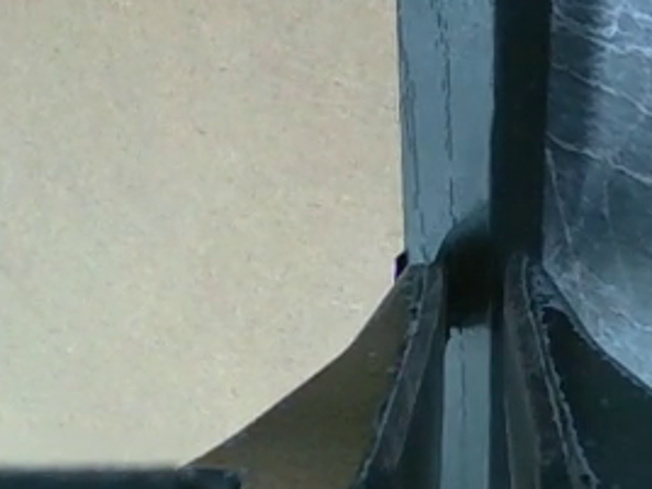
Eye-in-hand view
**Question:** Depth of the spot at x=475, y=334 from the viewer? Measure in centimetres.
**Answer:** 15.4 centimetres.

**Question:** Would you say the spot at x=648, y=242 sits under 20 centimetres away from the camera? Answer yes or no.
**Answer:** Yes.

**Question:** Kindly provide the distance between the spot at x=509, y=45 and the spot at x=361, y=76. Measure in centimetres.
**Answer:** 2.6 centimetres.

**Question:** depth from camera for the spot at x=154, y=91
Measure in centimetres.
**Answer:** 18.1 centimetres.

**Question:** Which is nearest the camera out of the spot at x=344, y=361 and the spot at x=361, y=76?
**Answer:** The spot at x=344, y=361.

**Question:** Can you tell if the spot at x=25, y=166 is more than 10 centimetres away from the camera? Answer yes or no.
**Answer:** Yes.

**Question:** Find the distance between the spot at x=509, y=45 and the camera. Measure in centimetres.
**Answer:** 13.4 centimetres.

